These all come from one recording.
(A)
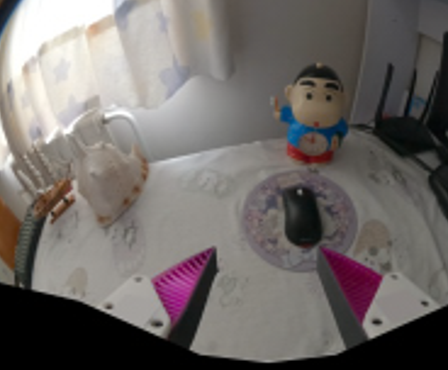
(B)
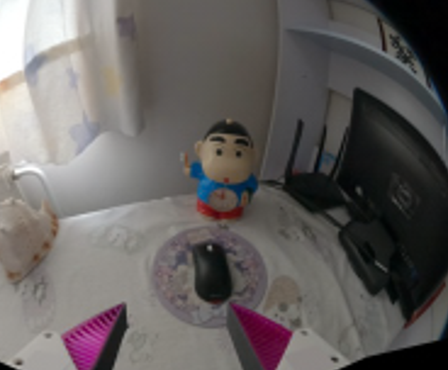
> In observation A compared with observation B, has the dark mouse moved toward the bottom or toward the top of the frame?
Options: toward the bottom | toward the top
toward the top
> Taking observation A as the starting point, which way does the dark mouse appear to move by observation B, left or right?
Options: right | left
left
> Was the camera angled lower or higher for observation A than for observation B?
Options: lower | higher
lower
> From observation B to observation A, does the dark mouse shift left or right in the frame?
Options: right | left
right
